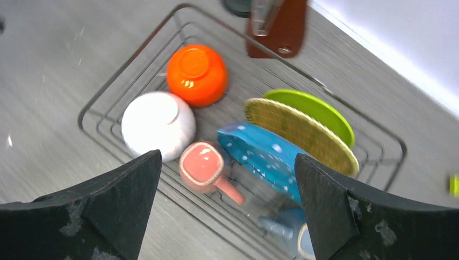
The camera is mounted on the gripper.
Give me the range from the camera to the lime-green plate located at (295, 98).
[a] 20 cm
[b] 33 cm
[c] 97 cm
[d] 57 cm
b
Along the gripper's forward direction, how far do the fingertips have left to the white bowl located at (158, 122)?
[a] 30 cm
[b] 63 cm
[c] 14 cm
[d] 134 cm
c
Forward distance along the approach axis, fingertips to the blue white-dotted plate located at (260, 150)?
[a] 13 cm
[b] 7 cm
b
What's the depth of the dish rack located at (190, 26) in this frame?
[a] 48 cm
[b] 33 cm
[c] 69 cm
a
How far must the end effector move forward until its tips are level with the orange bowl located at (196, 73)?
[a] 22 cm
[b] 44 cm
a
